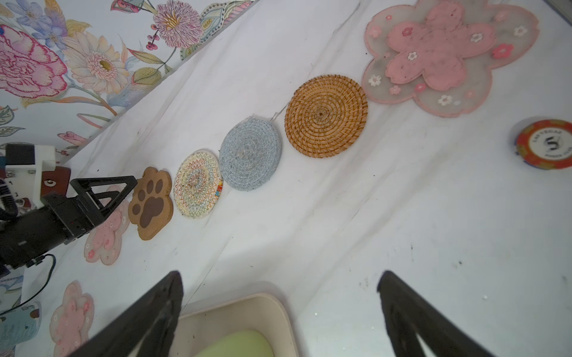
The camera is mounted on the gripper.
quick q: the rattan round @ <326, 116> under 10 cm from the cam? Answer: no
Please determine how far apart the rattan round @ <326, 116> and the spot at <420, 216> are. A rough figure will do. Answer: 15 cm
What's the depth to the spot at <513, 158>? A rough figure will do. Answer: 18 cm
